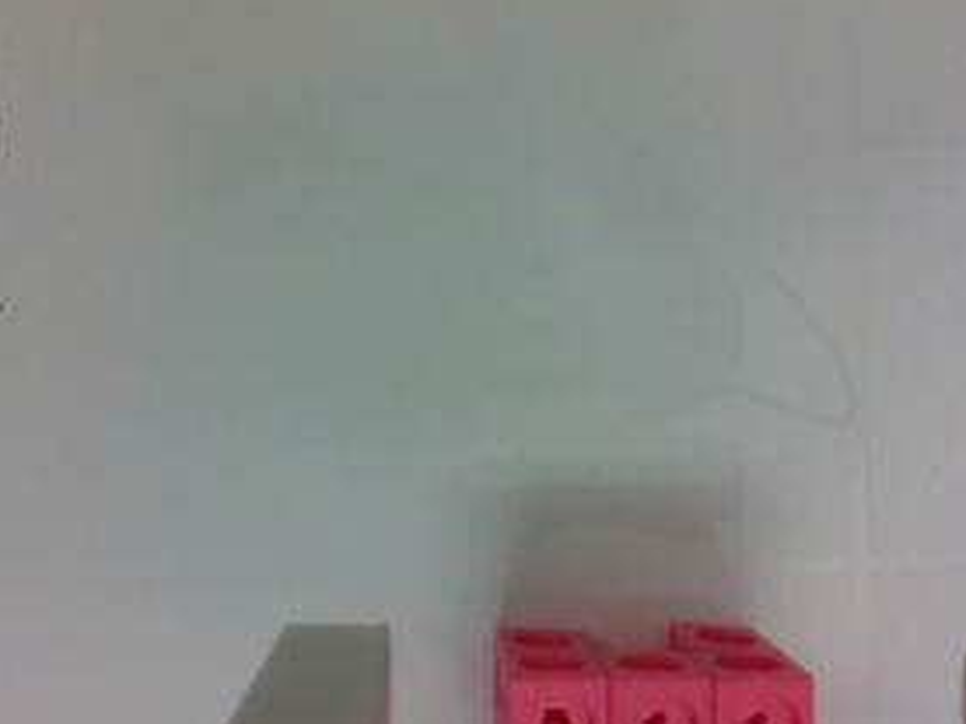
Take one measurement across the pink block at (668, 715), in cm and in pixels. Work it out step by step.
Real size ≈ 1.9 cm
Edge pixels: (610, 715), (708, 715)
Size in the image = 708 − 610 = 98 px
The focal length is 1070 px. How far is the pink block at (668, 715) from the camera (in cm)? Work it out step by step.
Depth = focal length × real size ÷ size in the image = 1070 × 1.9 ÷ 98 = 20.7 cm
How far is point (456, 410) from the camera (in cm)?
24.2
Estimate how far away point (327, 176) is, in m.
0.241
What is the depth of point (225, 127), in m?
0.241
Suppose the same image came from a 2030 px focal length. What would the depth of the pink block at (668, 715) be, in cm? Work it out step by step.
Depth = focal length × real size ÷ size in the image = 2030 × 1.9 ÷ 98 = 39.4 cm
